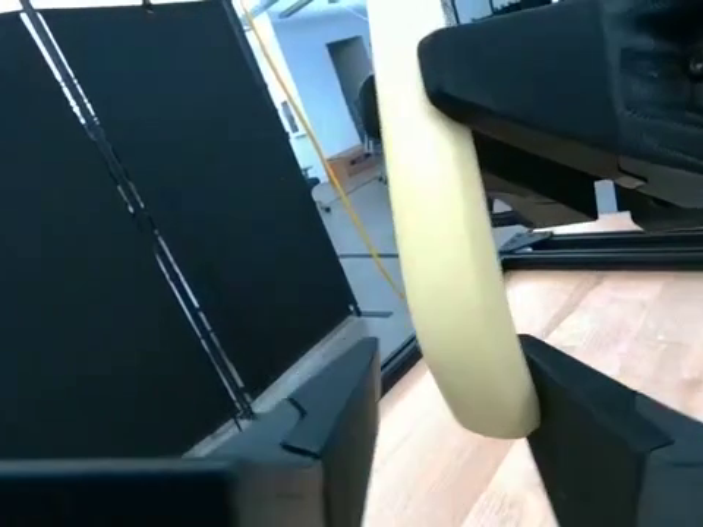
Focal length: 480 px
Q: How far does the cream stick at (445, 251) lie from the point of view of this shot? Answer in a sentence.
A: It's about 0.08 meters away.
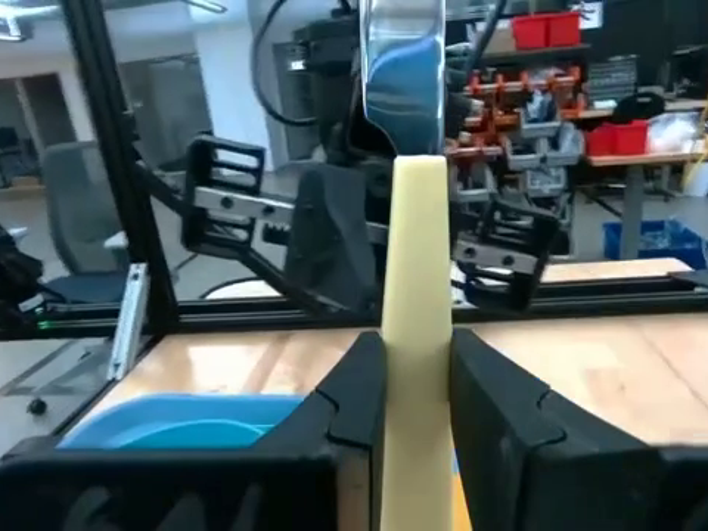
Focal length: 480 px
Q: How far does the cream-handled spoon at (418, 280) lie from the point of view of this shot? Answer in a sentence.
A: It's about 0.10 meters away.
